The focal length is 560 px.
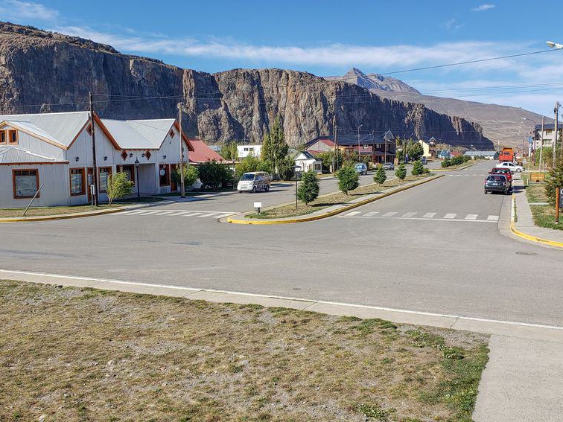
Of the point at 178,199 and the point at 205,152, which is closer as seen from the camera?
the point at 178,199

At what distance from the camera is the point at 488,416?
5510mm

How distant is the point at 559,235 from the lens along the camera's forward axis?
62.8ft

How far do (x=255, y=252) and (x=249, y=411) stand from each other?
11.0 metres

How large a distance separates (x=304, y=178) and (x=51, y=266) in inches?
703

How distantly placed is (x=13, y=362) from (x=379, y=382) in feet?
15.5

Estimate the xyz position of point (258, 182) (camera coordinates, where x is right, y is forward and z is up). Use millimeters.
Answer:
(-1895, 46631, 2367)

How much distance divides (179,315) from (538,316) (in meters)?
6.07

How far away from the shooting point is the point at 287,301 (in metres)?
10.5

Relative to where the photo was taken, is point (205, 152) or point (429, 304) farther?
point (205, 152)

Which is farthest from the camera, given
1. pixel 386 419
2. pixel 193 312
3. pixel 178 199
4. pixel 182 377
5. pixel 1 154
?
pixel 178 199

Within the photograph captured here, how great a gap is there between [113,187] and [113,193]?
42cm

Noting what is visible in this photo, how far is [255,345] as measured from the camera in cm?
777

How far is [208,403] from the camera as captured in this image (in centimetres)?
590

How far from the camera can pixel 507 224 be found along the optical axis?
2363 cm

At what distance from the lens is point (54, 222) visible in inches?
1067

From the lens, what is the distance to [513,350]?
24.5ft

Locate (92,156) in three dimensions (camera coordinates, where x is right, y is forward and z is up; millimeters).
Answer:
(-12691, 37648, 3655)

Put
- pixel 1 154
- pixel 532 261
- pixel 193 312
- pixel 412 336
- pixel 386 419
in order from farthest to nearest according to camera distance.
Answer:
pixel 1 154, pixel 532 261, pixel 193 312, pixel 412 336, pixel 386 419

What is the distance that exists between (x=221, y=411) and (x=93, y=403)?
142cm

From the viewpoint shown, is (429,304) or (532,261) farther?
(532,261)

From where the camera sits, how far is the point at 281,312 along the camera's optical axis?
9.49 metres

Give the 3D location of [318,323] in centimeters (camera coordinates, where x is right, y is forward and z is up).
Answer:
(59, 884, -179)
